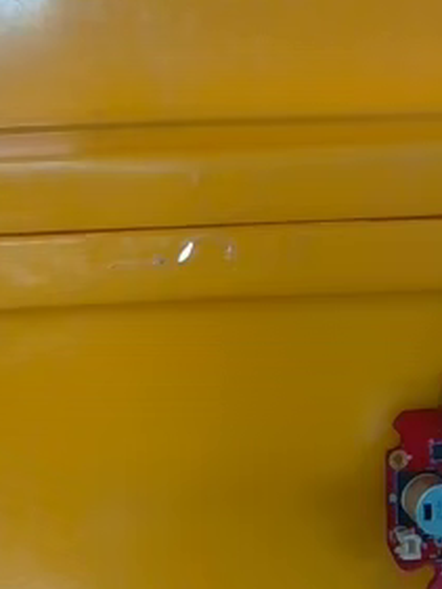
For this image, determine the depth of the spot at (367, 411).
Approx. 25.6 cm.
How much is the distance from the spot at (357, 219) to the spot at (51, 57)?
Approx. 10.0 cm.
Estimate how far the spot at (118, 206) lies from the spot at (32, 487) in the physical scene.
Approx. 11.4 cm.
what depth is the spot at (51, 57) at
Approx. 22.7 cm.
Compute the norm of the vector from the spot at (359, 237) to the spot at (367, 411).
Approx. 9.2 cm.
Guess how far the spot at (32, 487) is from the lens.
Approx. 24.8 cm.
